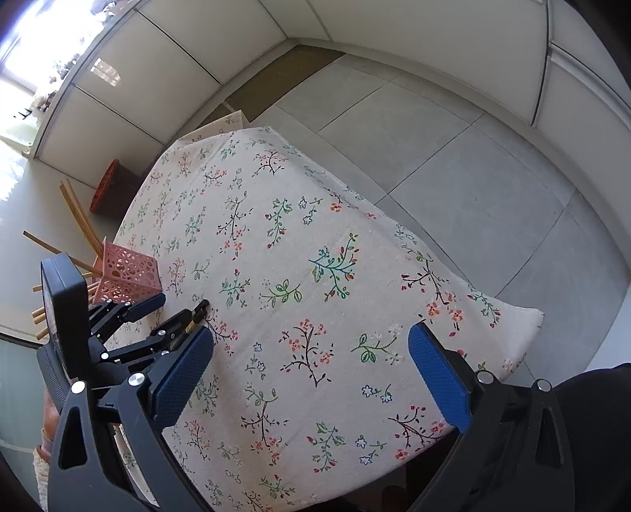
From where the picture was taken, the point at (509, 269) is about 33.6 centimeters away.
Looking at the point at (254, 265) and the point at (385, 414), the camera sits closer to the point at (385, 414).
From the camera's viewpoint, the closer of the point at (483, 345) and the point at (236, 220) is the point at (483, 345).
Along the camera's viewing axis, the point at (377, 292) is 17.9 centimeters out.
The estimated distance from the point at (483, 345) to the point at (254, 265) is 21.5 centimeters.
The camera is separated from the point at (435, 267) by 18.6 centimeters.
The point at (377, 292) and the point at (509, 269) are 34.8 centimeters apart.
